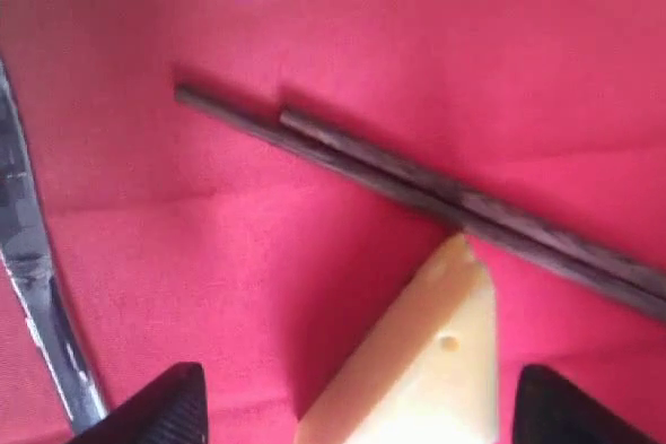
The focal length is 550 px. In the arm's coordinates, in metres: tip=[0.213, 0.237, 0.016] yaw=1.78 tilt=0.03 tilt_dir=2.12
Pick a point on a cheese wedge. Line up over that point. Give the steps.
Cheese wedge: at (418, 419)
Spot straight below the gripper: (366, 405)
Gap right in the image ~ 0.010 m
Gap up in the image ~ -0.001 m
Image right, in the arm's axes = (cos(yaw), sin(yaw)) = (cos(1.78), sin(1.78)) = (-0.208, 0.978)
Image up, in the arm's axes = (-sin(yaw), cos(yaw)) = (-0.978, -0.208)
Move = gap right * image right + gap up * image up = 0.010 * (-0.208, 0.978) + (-0.001) * (-0.978, -0.208) = (-0.001, 0.010) m
Goal = tip + move = (0.213, 0.237) + (-0.001, 0.010) = (0.212, 0.247) m
Length of the move = sqrt((-0.001)**2 + 0.010**2) = 0.010 m
Lined up already (within 0.02 m)? 0.010 < 0.02, so yes
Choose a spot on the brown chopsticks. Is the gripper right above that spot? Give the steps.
Brown chopsticks: at (452, 202)
Spot straight below the gripper: (366, 405)
Gap right in the image ~ 0.021 m
Gap up in the image ~ 0.037 m
Image right, in the arm's axes = (cos(yaw), sin(yaw)) = (cos(1.78), sin(1.78)) = (-0.208, 0.978)
Image up, in the arm's axes = (-sin(yaw), cos(yaw)) = (-0.978, -0.208)
Move = gap right * image right + gap up * image up = 0.021 * (-0.208, 0.978) + 0.037 * (-0.978, -0.208) = (-0.041, 0.013) m
Goal = tip + move = (0.213, 0.237) + (-0.041, 0.013) = (0.172, 0.250) m
Length of the move = sqrt((-0.041)**2 + 0.013**2) = 0.043 m
Lined up (within 0.02 m)? 0.043 >= 0.02, so no
